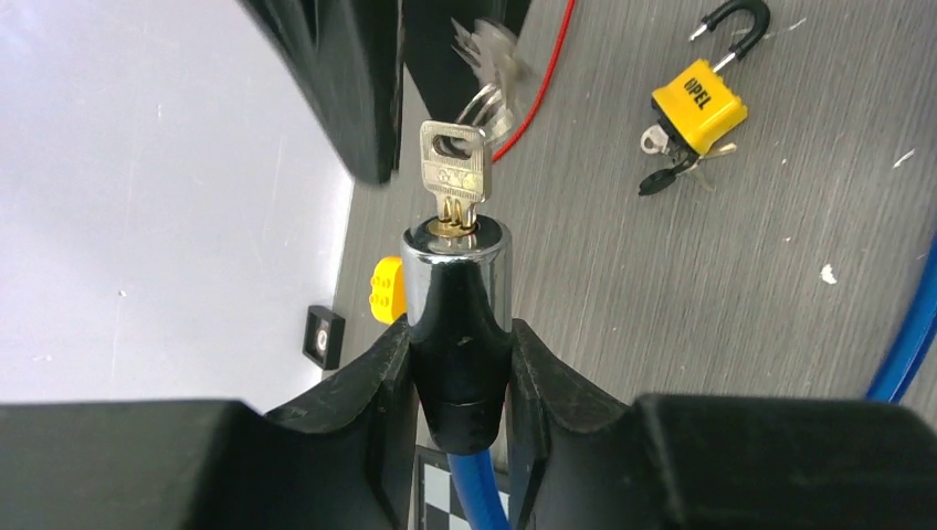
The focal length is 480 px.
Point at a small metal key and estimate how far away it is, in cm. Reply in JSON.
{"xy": [456, 170], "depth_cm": 9.9}
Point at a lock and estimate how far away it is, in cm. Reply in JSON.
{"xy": [701, 109], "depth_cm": 27.9}
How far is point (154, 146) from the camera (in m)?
0.491
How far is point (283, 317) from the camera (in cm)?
63.0
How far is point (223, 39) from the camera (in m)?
0.510
